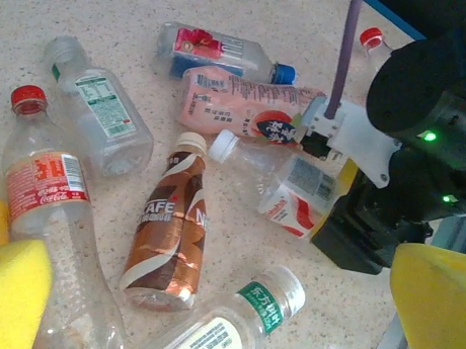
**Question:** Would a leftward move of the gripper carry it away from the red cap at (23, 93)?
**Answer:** no

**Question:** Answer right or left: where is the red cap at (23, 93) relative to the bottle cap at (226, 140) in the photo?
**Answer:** left

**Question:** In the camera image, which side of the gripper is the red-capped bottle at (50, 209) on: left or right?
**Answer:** left

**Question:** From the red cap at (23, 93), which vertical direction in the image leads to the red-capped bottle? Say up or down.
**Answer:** down

